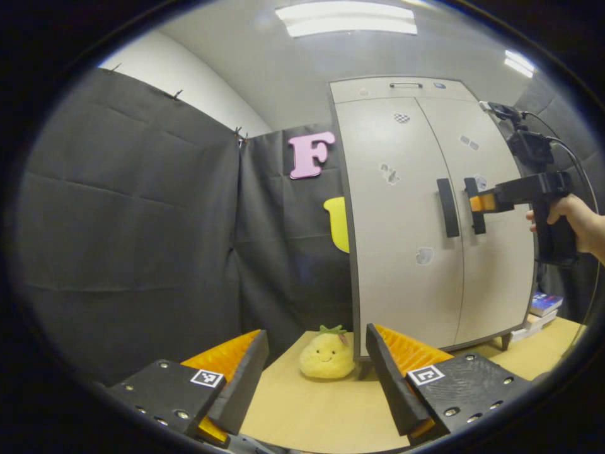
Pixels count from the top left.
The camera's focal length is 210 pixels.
Operator: Estimate depth: the spot at pixel (252, 270).
Robot: The depth is 1.095 m.
Operator: Work out how far the beige double-door shoe cabinet seen at (397, 251) is from the yellow plush toy seen at (326, 354).
Robot: Roughly 0.437 m in a straight line.
Operator: Which is farther from the spot the photo was taken from, the yellow plush toy seen at (326, 354) or the spot at pixel (334, 173)?
Robot: The spot at pixel (334, 173) sits farther back.
Operator: Does the gap between the lens and the beige double-door shoe cabinet seen at (397, 251) exceed 0.3 m? (Y/N)
Robot: Y
Operator: which is deeper the spot at pixel (280, 207) or the spot at pixel (199, 284)
Robot: It would be the spot at pixel (280, 207).
Operator: Of the two, the spot at pixel (399, 367) and the spot at pixel (362, 96), which is closest to the camera?
Robot: That's the spot at pixel (399, 367).
